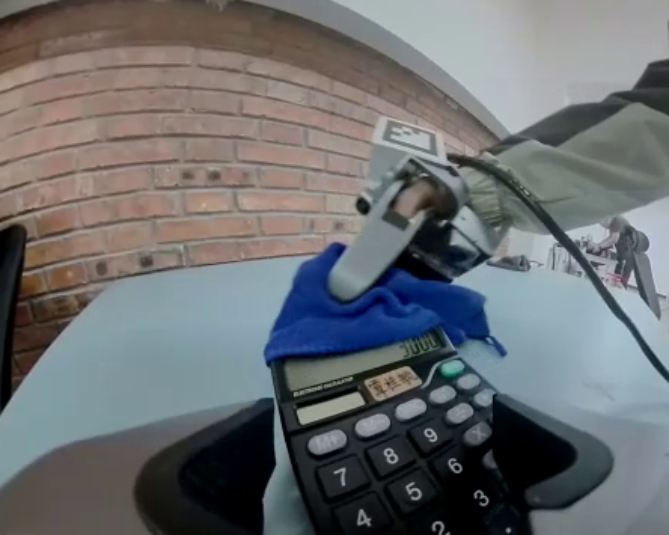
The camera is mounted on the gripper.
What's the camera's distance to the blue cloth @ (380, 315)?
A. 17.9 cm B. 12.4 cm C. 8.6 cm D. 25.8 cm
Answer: B
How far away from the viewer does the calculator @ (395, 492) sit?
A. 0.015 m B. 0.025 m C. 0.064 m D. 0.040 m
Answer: C
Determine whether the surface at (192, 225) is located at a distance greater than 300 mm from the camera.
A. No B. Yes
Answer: B
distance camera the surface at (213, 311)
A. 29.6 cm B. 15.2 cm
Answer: A
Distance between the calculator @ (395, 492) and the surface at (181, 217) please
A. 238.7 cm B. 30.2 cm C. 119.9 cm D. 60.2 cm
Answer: D
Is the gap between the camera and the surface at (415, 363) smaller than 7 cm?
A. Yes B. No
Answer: B
